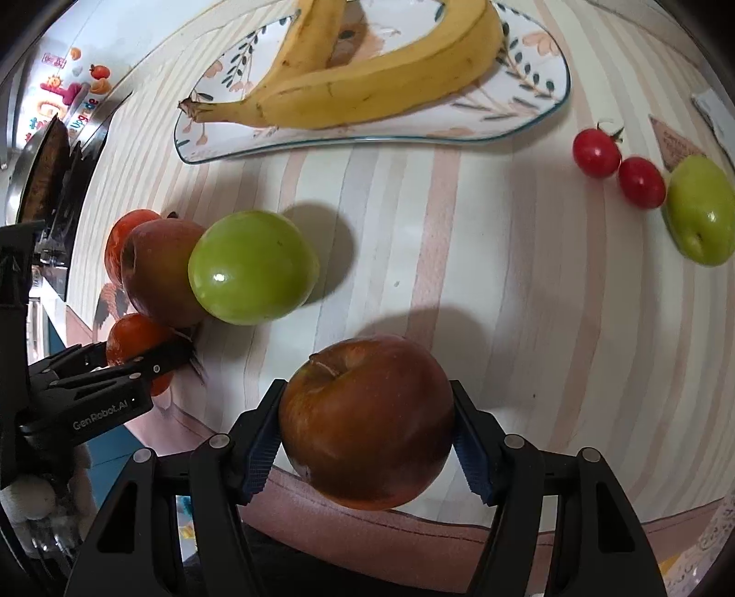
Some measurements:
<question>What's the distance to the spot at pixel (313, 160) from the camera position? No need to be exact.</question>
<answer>6 in</answer>
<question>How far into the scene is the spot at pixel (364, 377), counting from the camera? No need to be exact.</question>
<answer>3 in</answer>
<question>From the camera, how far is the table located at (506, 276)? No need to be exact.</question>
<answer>5 in</answer>
